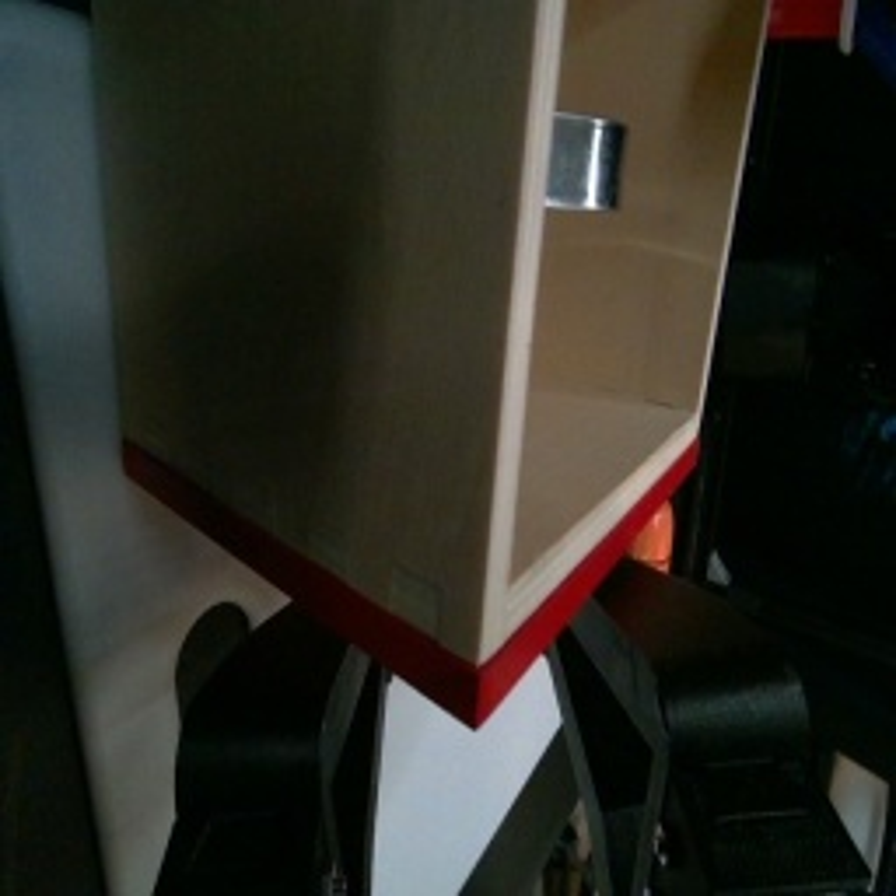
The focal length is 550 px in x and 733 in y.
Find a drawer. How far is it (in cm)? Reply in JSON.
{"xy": [355, 316], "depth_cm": 6.6}
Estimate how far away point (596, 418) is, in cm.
12.5
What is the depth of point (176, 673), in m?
0.140
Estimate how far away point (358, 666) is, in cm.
9.2
